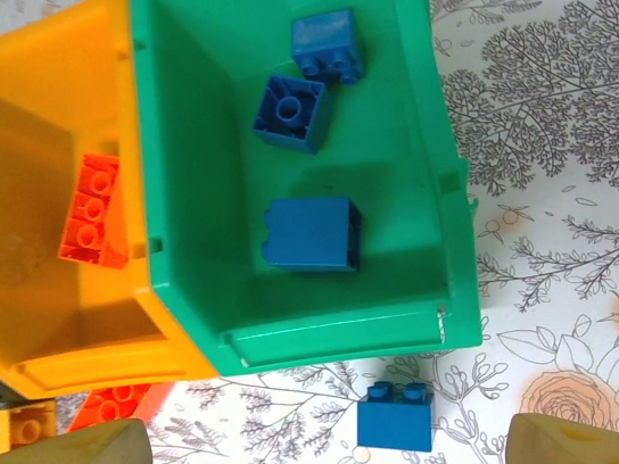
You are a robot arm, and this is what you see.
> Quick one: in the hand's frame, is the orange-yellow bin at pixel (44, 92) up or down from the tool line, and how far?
up 2.2 in
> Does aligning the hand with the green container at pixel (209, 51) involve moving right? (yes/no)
no
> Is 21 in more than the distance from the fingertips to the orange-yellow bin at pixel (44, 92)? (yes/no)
yes
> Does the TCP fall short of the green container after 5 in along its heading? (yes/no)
yes
